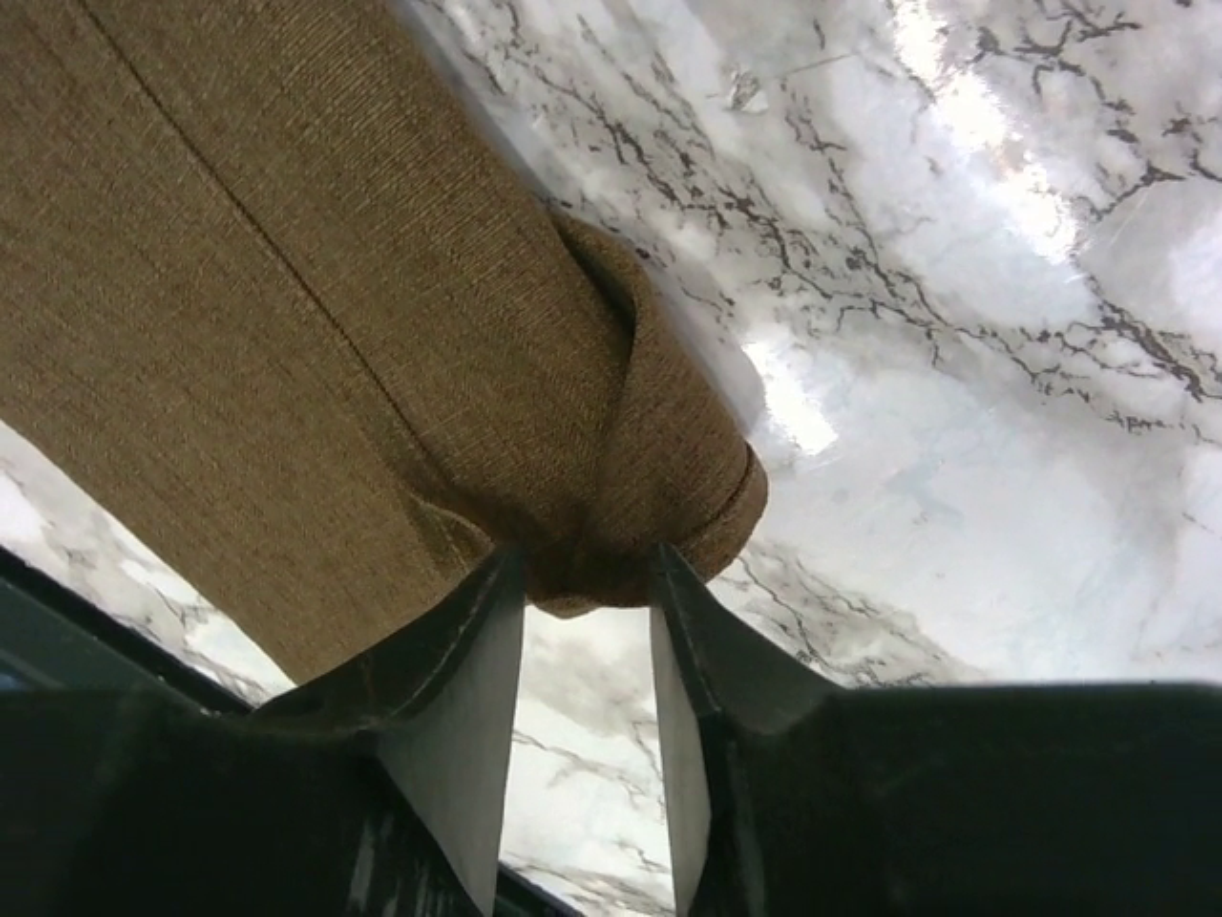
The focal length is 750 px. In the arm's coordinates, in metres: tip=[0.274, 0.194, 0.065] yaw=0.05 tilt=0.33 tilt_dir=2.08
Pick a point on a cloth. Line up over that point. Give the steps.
Cloth: at (302, 335)
Going straight down, the gripper lands at: (597, 517)
Gap right in the picture ≈ -0.073 m
Gap up in the picture ≈ 0.029 m
Picture right, in the arm's axes = (cos(yaw), sin(yaw)) = (cos(0.05), sin(0.05)) = (0.999, 0.050)
Picture up, in the arm's axes = (-sin(yaw), cos(yaw)) = (-0.050, 0.999)
Move = gap right × picture right + gap up × picture up = -0.073 × (0.999, 0.050) + 0.029 × (-0.050, 0.999) = (-0.074, 0.025) m
Target = tip + move = (0.274, 0.194) + (-0.074, 0.025) = (0.200, 0.219) m
Distance to move = √((-0.074)² + 0.025²) = 0.078 m
Already lined up (within 0.02 m)? 0.078 ≥ 0.02, so no
